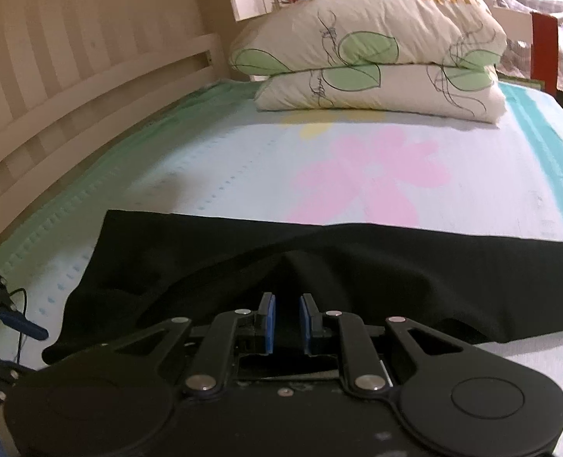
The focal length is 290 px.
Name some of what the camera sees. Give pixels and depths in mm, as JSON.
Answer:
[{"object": "pants", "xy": [357, 262], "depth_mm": 265}]

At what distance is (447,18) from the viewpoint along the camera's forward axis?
394 mm

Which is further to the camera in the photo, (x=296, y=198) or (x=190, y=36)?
(x=190, y=36)

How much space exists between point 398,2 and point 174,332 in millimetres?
666

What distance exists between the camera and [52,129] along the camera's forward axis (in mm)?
592

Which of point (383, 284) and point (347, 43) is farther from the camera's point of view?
point (347, 43)

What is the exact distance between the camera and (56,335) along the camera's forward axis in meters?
0.274

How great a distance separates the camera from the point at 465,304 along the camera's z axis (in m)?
0.207

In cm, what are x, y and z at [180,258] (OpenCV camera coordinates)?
(-11.7, 3.4, 32.1)

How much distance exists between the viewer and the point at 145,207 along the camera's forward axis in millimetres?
471

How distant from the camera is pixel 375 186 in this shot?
1.242 ft

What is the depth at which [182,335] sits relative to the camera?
0.254 feet

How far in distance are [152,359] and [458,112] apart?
2.100 feet

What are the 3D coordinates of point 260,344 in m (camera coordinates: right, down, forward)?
(-0.008, 0.040, 0.095)

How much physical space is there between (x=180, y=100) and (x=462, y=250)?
1025 mm

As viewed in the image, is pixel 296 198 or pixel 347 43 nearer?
pixel 296 198

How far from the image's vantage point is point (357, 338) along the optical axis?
0.076m

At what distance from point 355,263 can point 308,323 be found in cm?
17.6
